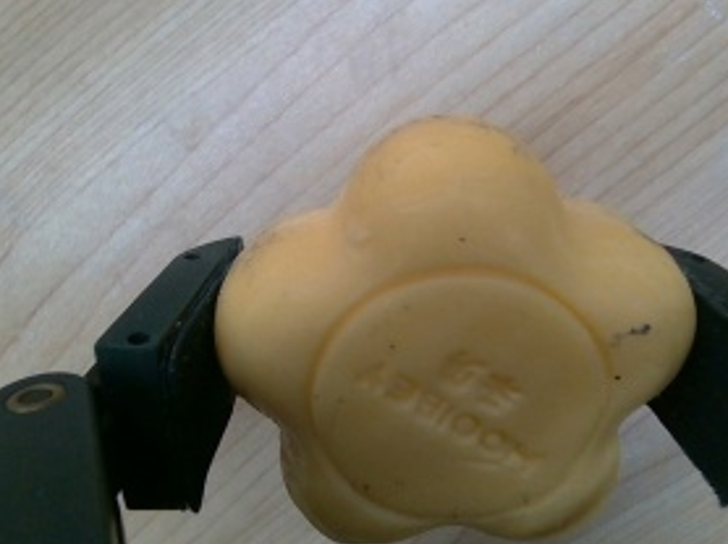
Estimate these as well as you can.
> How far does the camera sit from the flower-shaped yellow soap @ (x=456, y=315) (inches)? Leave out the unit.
2.2
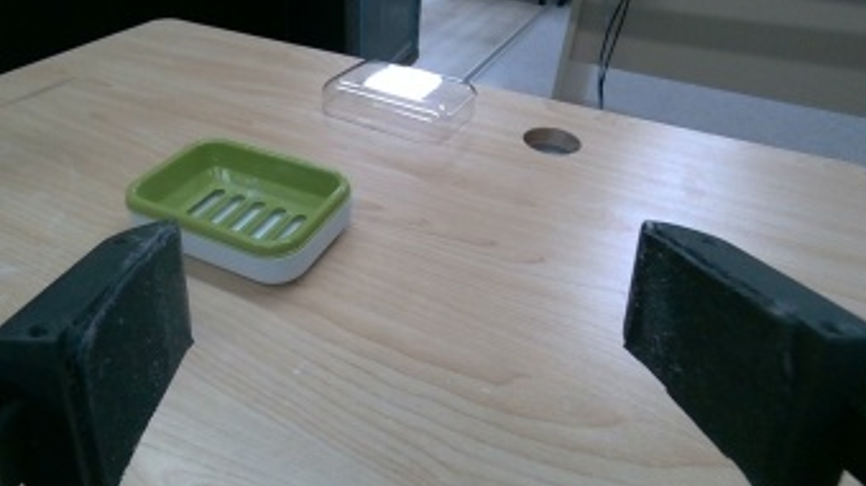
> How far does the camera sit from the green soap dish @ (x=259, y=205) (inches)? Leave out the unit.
15.0
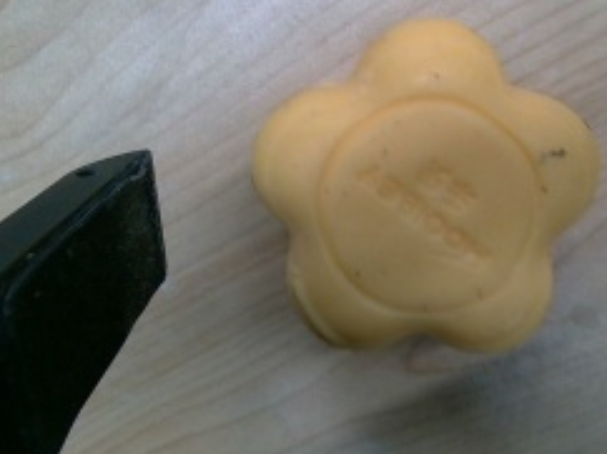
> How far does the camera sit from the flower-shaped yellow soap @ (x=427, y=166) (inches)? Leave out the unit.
3.6
